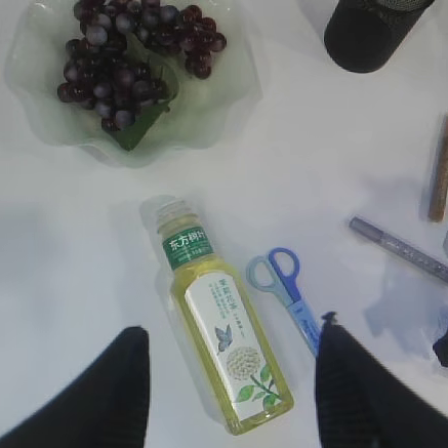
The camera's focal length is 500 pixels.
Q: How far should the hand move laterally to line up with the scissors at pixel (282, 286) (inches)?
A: 2.0 inches to the right, roughly.
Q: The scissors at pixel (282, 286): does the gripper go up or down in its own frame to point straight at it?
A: The gripper should go down.
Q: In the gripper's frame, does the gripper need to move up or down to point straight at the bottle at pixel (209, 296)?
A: Go down.
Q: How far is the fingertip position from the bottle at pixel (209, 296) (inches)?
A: Looks like 11.9 inches.
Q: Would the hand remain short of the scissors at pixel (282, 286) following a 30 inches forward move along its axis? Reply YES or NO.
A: NO
